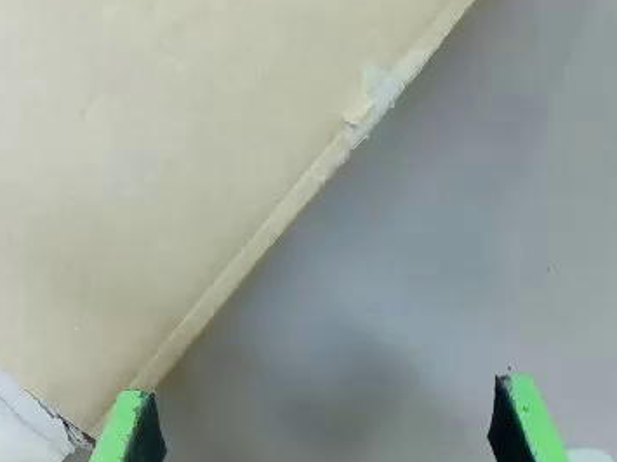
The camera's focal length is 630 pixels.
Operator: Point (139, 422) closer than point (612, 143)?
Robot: yes
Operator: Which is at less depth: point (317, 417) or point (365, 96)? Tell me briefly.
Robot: Closer: point (365, 96)
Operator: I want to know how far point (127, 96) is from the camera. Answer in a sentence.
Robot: Point (127, 96) sits about 14.2cm away.
